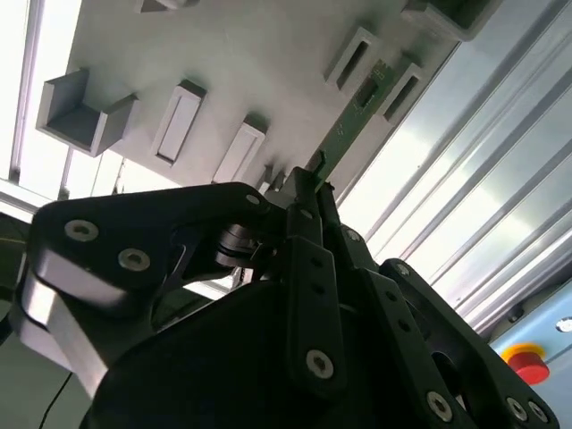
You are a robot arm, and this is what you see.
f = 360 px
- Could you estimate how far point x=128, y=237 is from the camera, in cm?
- Roughly 7.9 cm
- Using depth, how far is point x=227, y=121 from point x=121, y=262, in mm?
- Roughly 186 mm
